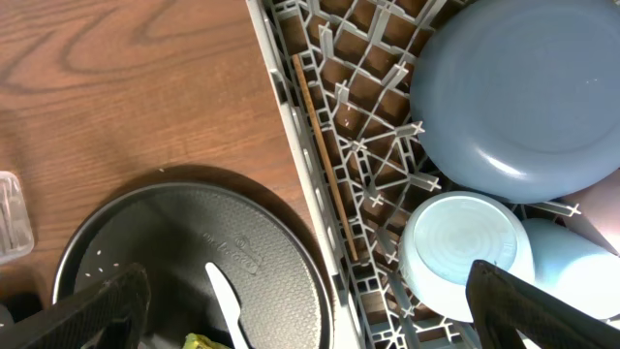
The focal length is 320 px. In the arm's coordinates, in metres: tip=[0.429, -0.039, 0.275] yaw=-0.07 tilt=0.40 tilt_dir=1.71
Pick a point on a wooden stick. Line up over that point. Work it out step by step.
Wooden stick: at (327, 166)
Spot straight below the gripper: (327, 199)
Error right in the picture ≈ -0.001 m
Error up in the picture ≈ 0.032 m
Picture right, in the arm's axes = (cos(yaw), sin(yaw)) = (cos(-0.07), sin(-0.07)) = (0.998, -0.070)
Picture up, in the arm's axes = (-sin(yaw), cos(yaw)) = (0.070, 0.998)
Move = error right * picture right + error up * picture up = -0.001 * (0.998, -0.070) + 0.032 * (0.070, 0.998) = (0.001, 0.032) m
Target = tip + move = (0.429, -0.039) + (0.001, 0.032) = (0.430, -0.007) m
Distance to move = sqrt(0.001^2 + 0.032^2) = 0.032 m
Lined up to begin with (within 0.02 m)? 0.032 >= 0.02, so no
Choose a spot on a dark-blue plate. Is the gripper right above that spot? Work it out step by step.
Dark-blue plate: at (524, 87)
Spot straight below the gripper: (327, 199)
Error right in the picture ≈ 0.159 m
Error up in the picture ≈ 0.099 m
Picture right, in the arm's axes = (cos(yaw), sin(yaw)) = (cos(-0.07), sin(-0.07)) = (0.998, -0.070)
Picture up, in the arm's axes = (-sin(yaw), cos(yaw)) = (0.070, 0.998)
Move = error right * picture right + error up * picture up = 0.159 * (0.998, -0.070) + 0.099 * (0.070, 0.998) = (0.166, 0.088) m
Target = tip + move = (0.429, -0.039) + (0.166, 0.088) = (0.595, 0.049) m
Distance to move = sqrt(0.166^2 + 0.088^2) = 0.188 m
Lined up (within 0.02 m)? 0.188 >= 0.02, so no
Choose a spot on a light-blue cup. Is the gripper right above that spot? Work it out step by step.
Light-blue cup: at (581, 276)
Spot straight below the gripper: (327, 199)
Error right in the picture ≈ 0.211 m
Error up in the picture ≈ -0.055 m
Picture right, in the arm's axes = (cos(yaw), sin(yaw)) = (cos(-0.07), sin(-0.07)) = (0.998, -0.070)
Picture up, in the arm's axes = (-sin(yaw), cos(yaw)) = (0.070, 0.998)
Move = error right * picture right + error up * picture up = 0.211 * (0.998, -0.070) + (-0.055) * (0.070, 0.998) = (0.207, -0.070) m
Target = tip + move = (0.429, -0.039) + (0.207, -0.070) = (0.636, -0.109) m
Distance to move = sqrt(0.207^2 + (-0.070)^2) = 0.219 m
Lined up (within 0.02 m)? 0.219 >= 0.02, so no
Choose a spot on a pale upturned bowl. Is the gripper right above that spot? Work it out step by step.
Pale upturned bowl: at (465, 246)
Spot straight below the gripper: (327, 199)
Error right in the picture ≈ 0.121 m
Error up in the picture ≈ -0.035 m
Picture right, in the arm's axes = (cos(yaw), sin(yaw)) = (cos(-0.07), sin(-0.07)) = (0.998, -0.070)
Picture up, in the arm's axes = (-sin(yaw), cos(yaw)) = (0.070, 0.998)
Move = error right * picture right + error up * picture up = 0.121 * (0.998, -0.070) + (-0.035) * (0.070, 0.998) = (0.118, -0.043) m
Target = tip + move = (0.429, -0.039) + (0.118, -0.043) = (0.547, -0.082) m
Distance to move = sqrt(0.118^2 + (-0.043)^2) = 0.126 m
Lined up (within 0.02 m)? 0.126 >= 0.02, so no
